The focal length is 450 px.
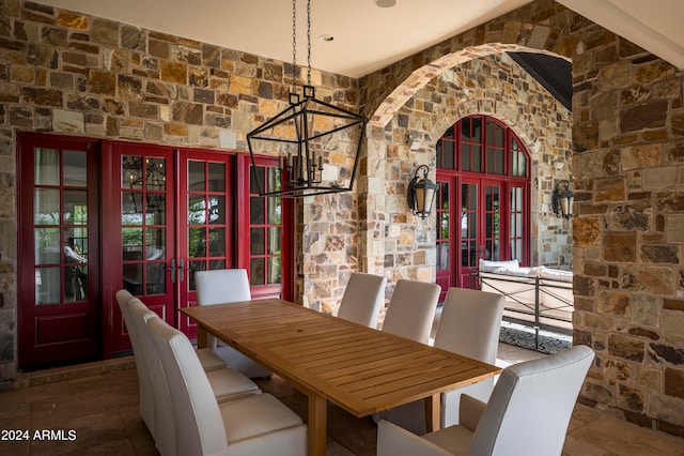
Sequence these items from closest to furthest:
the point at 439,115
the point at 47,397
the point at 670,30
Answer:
the point at 670,30 < the point at 47,397 < the point at 439,115

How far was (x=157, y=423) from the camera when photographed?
7.96ft

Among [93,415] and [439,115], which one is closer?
[93,415]

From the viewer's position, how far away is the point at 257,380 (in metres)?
3.75

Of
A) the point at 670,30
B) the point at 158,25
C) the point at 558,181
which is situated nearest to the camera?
the point at 670,30

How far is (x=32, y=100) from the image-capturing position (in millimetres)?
3723

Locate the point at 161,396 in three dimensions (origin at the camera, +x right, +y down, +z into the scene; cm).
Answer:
(-89, 83, 220)

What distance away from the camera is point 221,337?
8.93 ft

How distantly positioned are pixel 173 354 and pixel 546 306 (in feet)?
12.8

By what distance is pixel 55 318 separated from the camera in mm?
3906

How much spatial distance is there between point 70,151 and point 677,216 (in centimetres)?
471

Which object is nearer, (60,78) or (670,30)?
(670,30)

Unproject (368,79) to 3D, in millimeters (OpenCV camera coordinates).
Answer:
(318, -1800, 5434)

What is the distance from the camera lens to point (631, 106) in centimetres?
303

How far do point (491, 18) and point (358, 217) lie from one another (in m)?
2.62

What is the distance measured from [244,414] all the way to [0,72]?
348 centimetres

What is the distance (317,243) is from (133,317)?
3020 mm

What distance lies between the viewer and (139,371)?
2779mm

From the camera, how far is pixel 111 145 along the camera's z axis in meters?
4.09

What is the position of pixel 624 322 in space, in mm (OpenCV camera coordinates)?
(1925, 644, 3043)

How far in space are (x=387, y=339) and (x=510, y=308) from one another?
2816mm

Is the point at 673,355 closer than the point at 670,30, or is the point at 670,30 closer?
the point at 670,30

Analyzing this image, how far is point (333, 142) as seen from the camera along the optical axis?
5391 millimetres
